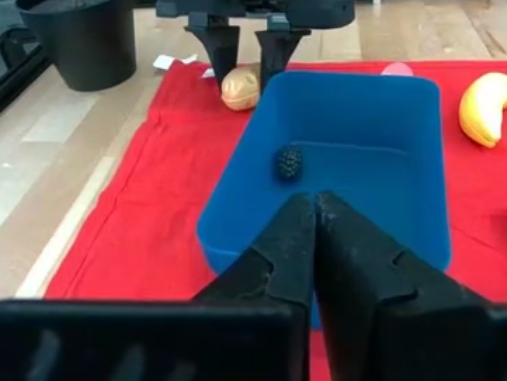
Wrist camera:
How much more forward travel do the fingers need to be level with the tan toy potato at x=238, y=89? approx. 31.7cm
I need the approach-axis distance from the fingertips to the dark teal tupperware at x=358, y=163. approx. 23.9cm
Do I correct left or right to get aligned with the tan toy potato at x=238, y=89? left
